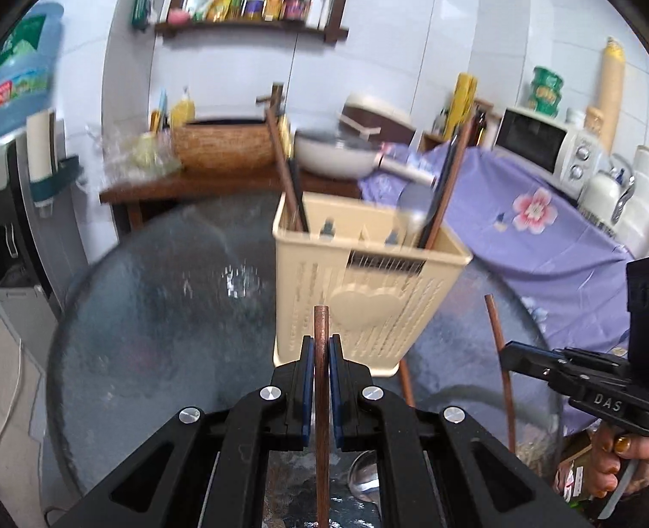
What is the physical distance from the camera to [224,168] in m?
0.676

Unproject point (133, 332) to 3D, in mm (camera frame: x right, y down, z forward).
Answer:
(-226, 78, 243)

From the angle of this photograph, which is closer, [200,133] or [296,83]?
[200,133]

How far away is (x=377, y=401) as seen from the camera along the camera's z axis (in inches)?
2.83

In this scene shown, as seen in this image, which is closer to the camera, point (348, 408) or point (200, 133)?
point (348, 408)

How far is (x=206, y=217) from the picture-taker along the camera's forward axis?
48.6 centimetres

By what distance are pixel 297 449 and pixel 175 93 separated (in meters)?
1.205

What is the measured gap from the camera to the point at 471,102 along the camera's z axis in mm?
914

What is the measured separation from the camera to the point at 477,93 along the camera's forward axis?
95.7 centimetres

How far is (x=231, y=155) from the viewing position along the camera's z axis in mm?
646

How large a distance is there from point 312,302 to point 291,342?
0.178ft

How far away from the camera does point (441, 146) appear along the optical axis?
1.010m

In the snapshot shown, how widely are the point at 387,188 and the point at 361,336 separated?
0.663 meters

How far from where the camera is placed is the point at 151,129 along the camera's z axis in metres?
0.784

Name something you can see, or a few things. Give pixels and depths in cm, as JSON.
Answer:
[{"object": "cream utensil holder", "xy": [366, 295], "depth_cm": 18.7}, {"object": "brown chopstick", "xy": [322, 330], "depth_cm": 12.3}, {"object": "spoon", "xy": [366, 475], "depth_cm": 15.3}]

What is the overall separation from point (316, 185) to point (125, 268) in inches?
21.37

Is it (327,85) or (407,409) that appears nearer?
(407,409)

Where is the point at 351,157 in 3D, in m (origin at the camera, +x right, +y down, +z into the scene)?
(0.076, -0.305, 0.711)
